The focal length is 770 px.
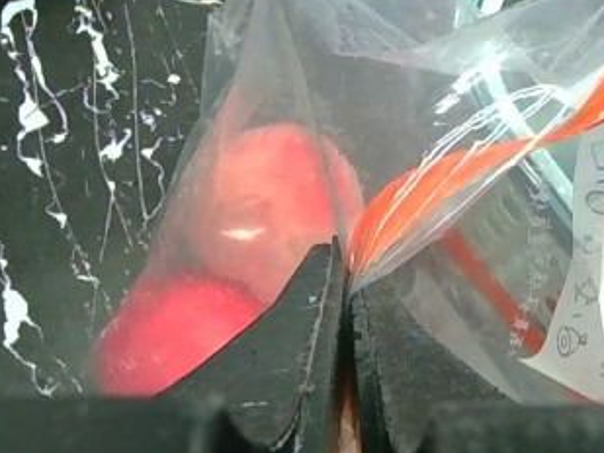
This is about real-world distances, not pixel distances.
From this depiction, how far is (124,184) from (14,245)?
62mm

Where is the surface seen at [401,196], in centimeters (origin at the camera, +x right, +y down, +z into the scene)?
(1.8, -0.6, 13.7)

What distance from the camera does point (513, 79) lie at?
147 mm

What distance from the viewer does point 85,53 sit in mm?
442

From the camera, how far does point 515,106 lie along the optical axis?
0.140 meters

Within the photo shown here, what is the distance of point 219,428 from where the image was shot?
39 millimetres

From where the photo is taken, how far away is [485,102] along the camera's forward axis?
0.145 metres

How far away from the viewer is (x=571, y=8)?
0.155 meters

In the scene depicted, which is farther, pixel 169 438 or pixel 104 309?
pixel 104 309

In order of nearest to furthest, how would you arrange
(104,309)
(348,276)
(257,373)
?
(257,373), (348,276), (104,309)

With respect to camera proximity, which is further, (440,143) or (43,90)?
(43,90)

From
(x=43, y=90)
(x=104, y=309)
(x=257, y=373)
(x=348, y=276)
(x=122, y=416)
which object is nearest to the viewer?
(x=122, y=416)

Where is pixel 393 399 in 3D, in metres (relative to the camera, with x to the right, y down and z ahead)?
(0.010, 0.018, 0.081)

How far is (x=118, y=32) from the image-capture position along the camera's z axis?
1.476 feet

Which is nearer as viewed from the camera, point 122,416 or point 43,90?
point 122,416

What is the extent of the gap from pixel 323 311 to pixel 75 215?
12.59 inches

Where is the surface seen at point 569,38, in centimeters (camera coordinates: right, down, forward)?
(5.4, -3.8, 14.8)

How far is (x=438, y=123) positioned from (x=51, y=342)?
28.8cm

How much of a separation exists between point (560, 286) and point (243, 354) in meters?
0.126

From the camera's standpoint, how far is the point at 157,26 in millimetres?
454

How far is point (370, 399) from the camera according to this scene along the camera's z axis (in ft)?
0.273

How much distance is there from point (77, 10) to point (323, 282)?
37.5 centimetres

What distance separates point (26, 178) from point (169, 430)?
15.87 inches
